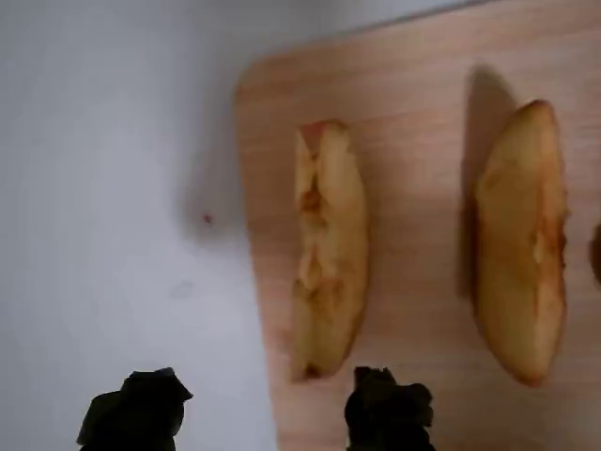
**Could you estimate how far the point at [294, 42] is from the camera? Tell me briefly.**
120 millimetres, roughly.

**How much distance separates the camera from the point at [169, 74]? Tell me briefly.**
Estimated at 134 millimetres.

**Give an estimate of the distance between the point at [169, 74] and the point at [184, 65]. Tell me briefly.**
roughly 7 millimetres

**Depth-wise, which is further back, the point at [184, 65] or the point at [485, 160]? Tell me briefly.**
That would be the point at [184, 65].

